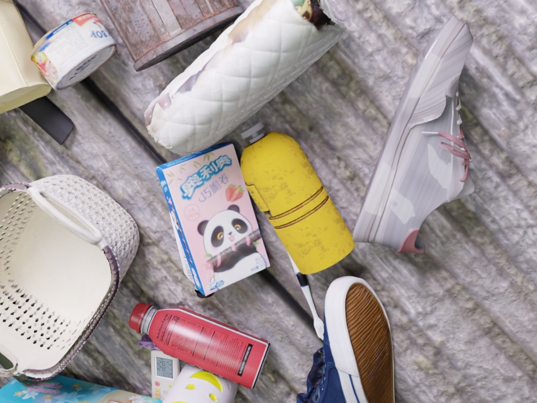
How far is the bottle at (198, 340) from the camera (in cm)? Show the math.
Opposite edges: (130, 313), (262, 366)
Physical size across the line of sight ≈ 17.8 cm
Size in the image = √((262 - 130)² + (366 - 313)²) = 142 px
Focal length ≈ 580 px
Distance from the camera = focal length · physical size / size in the image = 580 · 17.8 / 142 = 72.7 cm
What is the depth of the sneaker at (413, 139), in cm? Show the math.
Opposite edges: (466, 23), (383, 245)
Physical size across the line of sight ≈ 22.6 cm
Size in the image = √((466 - 383)² + (245 - 23)²) = 237 px
Distance from the camera = focal length · physical size / size in the image = 580 · 22.6 / 237 = 55.3 cm
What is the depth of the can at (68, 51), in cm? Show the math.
Opposite edges: (41, 73), (105, 27)
Physical size across the line of sight ≈ 8.5 cm
Size in the image = √((105 - 41)² + (73 - 27)²) = 79 px
Distance from the camera = focal length · physical size / size in the image = 580 · 8.5 / 79 = 62.4 cm
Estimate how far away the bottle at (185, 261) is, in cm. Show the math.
Opposite edges: (169, 215), (207, 297)
Physical size across the line of sight ≈ 10.9 cm
Size in the image = √((207 - 169)² + (297 - 215)²) = 90 px
Distance from the camera = focal length · physical size / size in the image = 580 · 10.9 / 90 = 70.2 cm
